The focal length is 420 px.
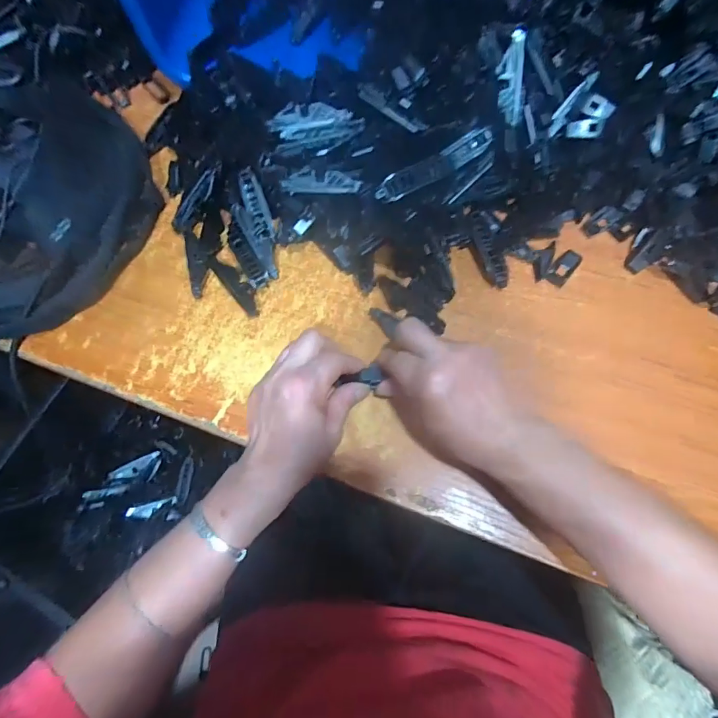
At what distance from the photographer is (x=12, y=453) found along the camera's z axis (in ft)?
2.219

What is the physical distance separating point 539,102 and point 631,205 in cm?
13.5

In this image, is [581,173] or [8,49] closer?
[581,173]

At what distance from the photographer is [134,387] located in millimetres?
388

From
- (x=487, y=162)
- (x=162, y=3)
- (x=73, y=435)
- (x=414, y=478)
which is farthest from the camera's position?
(x=73, y=435)

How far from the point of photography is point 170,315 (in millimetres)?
413

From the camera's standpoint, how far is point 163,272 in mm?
432

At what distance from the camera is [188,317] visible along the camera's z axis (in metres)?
0.414

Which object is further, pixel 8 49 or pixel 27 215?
pixel 8 49

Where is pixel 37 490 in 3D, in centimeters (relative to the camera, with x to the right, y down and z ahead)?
(-54.6, 22.4, 71.0)

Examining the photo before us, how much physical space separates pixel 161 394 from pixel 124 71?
436 mm

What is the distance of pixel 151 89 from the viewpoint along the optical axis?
523 millimetres

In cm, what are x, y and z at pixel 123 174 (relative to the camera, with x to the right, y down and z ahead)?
(-24.5, -19.1, 43.4)

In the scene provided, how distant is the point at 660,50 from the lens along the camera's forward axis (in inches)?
16.30

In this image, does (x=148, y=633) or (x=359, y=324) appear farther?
(x=359, y=324)

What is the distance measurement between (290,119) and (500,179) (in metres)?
0.205

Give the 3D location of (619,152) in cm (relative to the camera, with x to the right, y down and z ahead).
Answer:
(25.3, -20.1, 40.6)

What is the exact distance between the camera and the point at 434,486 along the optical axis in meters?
0.346

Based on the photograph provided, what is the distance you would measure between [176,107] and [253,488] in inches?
17.73

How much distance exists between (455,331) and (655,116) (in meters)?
0.279

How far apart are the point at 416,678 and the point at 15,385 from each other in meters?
0.711

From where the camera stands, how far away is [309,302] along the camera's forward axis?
41.2 centimetres

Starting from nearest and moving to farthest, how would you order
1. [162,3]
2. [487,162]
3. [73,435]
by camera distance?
1. [487,162]
2. [162,3]
3. [73,435]
